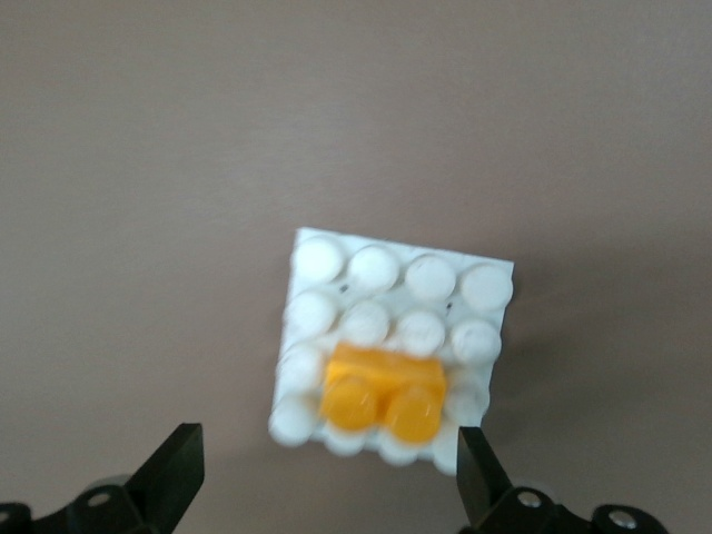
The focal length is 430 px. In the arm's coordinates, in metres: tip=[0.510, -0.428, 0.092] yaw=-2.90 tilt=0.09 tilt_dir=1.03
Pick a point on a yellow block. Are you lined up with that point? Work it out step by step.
Yellow block: pixel (374, 386)
Going straight down, the gripper lands at: (344, 382)
Gap right in the image ~ 0.014 m
Gap up in the image ~ -0.005 m
Image right, in the arm's axes = (cos(yaw), sin(yaw)) = (cos(-2.90), sin(-2.90)) = (-0.971, -0.239)
Image up, in the arm's axes = (-sin(yaw), cos(yaw)) = (0.239, -0.971)
Move = gap right * image right + gap up * image up = 0.014 * (-0.971, -0.239) + (-0.005) * (0.239, -0.971) = (-0.015, 0.002) m
Target = tip + move = (0.510, -0.428) + (-0.015, 0.002) = (0.495, -0.426) m
Length of the move = sqrt((-0.015)**2 + 0.002**2) = 0.015 m
Lined up (within 0.02 m)? 0.015 < 0.02, so yes
